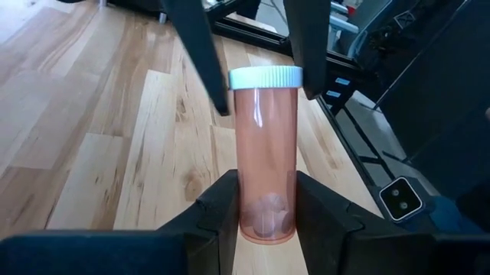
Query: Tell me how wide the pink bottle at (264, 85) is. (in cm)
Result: 2 cm
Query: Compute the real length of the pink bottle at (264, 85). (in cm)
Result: 6 cm
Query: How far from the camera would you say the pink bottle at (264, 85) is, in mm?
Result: 81 mm
